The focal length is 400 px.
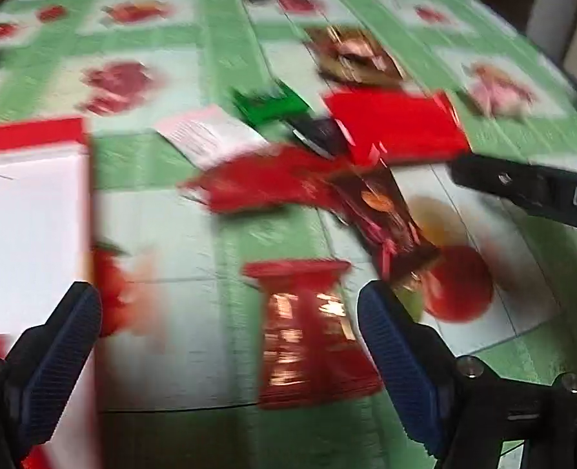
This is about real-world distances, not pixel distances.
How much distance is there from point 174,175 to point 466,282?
19.2cm

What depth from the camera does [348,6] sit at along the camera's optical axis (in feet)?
1.556

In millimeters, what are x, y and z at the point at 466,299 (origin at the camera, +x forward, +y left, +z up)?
(210, -102, -39)

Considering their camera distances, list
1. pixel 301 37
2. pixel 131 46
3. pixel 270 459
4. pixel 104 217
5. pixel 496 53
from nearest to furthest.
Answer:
pixel 270 459, pixel 104 217, pixel 131 46, pixel 301 37, pixel 496 53

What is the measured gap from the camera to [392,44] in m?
0.407

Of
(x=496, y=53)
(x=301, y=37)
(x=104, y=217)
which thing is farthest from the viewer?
(x=496, y=53)

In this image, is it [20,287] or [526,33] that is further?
[526,33]

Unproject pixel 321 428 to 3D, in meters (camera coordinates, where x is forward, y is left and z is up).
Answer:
(0.160, -0.017, -0.086)

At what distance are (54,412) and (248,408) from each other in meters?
0.103

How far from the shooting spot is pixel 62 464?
12.6 centimetres

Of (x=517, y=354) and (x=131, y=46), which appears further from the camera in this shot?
(x=131, y=46)

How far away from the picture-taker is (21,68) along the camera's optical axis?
311mm

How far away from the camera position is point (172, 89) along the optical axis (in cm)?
30.4

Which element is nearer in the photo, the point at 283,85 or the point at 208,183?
the point at 208,183

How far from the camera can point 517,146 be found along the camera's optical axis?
310 millimetres

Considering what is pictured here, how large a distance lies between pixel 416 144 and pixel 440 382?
204mm

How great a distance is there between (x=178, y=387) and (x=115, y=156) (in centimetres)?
16.4

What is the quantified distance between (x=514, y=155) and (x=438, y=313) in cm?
18.5

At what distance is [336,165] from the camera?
0.236 m

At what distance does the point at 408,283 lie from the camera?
0.213 metres

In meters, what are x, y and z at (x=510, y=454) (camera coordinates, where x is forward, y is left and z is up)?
(0.155, -0.115, -0.113)

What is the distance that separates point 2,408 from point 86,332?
36mm

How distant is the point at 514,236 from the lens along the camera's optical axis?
24.4 centimetres
